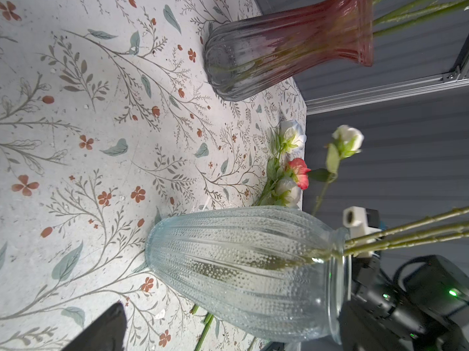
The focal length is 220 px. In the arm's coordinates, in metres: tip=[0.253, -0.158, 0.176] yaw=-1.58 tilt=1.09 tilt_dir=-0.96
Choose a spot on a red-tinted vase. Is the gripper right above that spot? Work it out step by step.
Red-tinted vase: at (261, 49)
Where the gripper would land: (61, 264)
Error right in the picture ≈ 0.175 m
Error up in the picture ≈ 0.238 m
Picture right, in the arm's axes = (cos(yaw), sin(yaw)) = (cos(-1.58), sin(-1.58)) = (-0.009, -1.000)
Picture up, in the arm's axes = (-sin(yaw), cos(yaw)) = (1.000, -0.009)
Move = error right * picture right + error up * picture up = 0.175 * (-0.009, -1.000) + 0.238 * (1.000, -0.009) = (0.236, -0.177) m
Goal = tip + move = (0.253, -0.158) + (0.236, -0.177) = (0.489, -0.335) m
Length of the move = sqrt(0.236^2 + (-0.177)^2) = 0.295 m
Lined up (within 0.02 m)? 0.295 >= 0.02, so no
